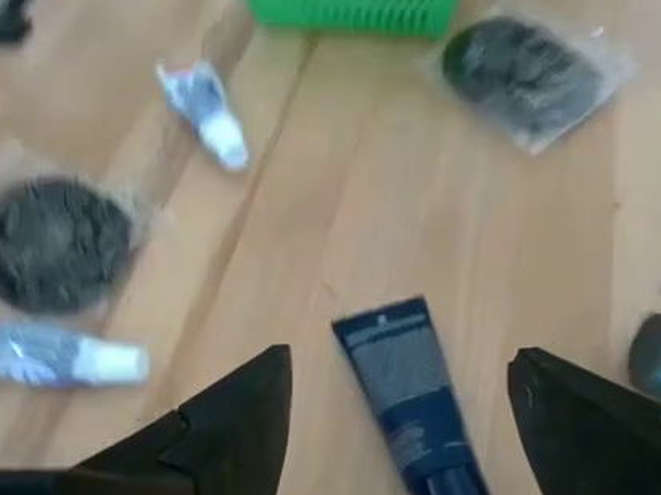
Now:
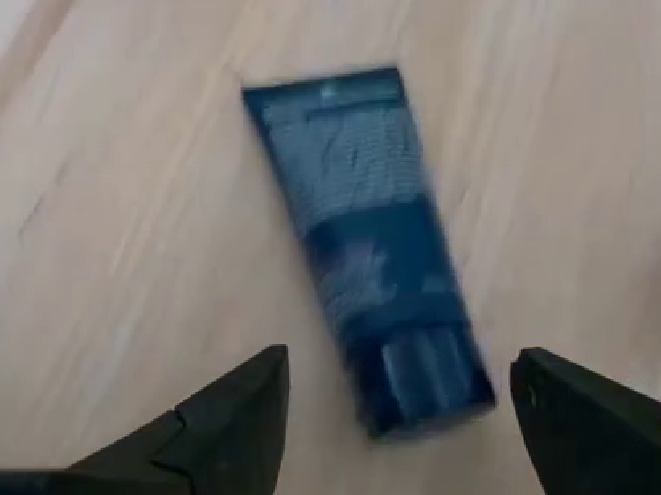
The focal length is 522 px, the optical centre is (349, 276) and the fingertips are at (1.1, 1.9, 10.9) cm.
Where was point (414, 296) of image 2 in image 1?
[442, 450]
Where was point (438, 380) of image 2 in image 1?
out of view
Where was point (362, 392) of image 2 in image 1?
out of view
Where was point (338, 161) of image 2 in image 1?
[394, 368]
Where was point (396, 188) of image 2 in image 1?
[429, 382]
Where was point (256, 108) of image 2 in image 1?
[341, 335]
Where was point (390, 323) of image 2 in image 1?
[430, 469]
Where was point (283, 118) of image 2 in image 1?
[358, 340]
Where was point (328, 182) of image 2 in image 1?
[389, 382]
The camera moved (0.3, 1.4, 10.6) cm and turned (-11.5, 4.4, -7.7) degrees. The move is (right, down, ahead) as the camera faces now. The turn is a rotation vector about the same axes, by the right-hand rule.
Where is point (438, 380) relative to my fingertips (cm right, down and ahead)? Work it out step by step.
In image 1: out of view, so can't triangulate
Depth by eye ≈ 10.1 cm
Right of the camera = (x − centre x) × depth / focal length = (438 − 349) × 10.1 / 522 = 1.7 cm
Down from the camera = (y − centre y) × depth / focal length = (380 − 276) × 10.1 / 522 = 2.0 cm
From the fingertips = (right, down, depth) − fingertips = (1.7, 2.0, 10.1) − (1.1, 1.9, 10.9) = (0.6, 0.1, -0.8) cm
Is that point where the fingertips would close? yes
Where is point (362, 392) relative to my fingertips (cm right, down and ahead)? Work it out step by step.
In image 1: out of view, so can't triangulate
Depth by eye ≈ 10.3 cm
Right of the camera = (x − centre x) × depth / focal length = (362 − 349) × 10.3 / 522 = 0.3 cm
Down from the camera = (y − centre y) × depth / focal length = (392 − 276) × 10.3 / 522 = 2.3 cm
From the fingertips = (right, down, depth) − fingertips = (0.3, 2.3, 10.3) − (1.1, 1.9, 10.9) = (-0.8, 0.4, -0.6) cm
Is that point where the fingertips would close? yes
